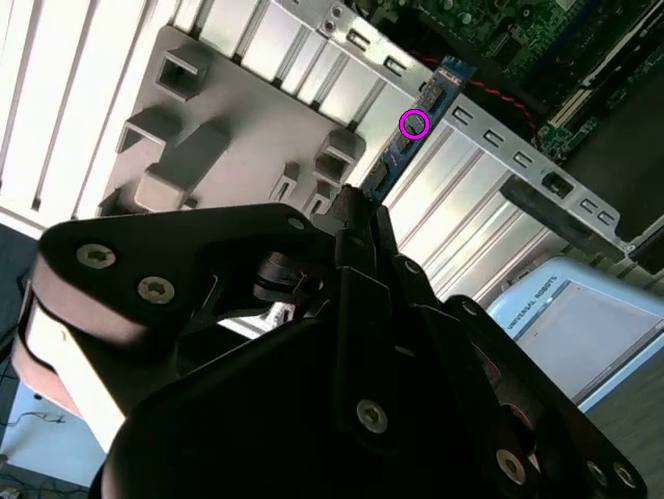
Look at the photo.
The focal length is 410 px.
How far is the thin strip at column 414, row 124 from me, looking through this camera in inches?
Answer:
roughly 6.0 inches
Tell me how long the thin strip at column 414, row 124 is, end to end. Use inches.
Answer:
roughly 2.2 inches
